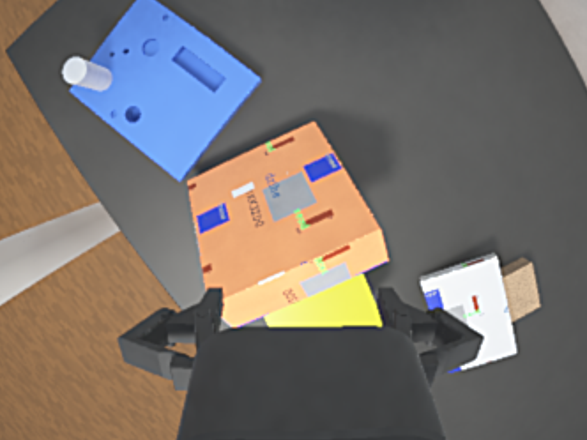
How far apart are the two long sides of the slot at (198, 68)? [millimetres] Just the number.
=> 20
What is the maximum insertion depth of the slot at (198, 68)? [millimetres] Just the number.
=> 14
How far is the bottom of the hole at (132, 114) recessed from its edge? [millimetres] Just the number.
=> 20
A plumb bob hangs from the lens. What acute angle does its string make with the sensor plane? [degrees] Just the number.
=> 79
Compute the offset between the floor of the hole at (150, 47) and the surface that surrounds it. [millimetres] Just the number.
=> 8
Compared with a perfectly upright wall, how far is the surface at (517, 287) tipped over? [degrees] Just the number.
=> 90
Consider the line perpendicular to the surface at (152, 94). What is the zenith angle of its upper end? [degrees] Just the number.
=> 0
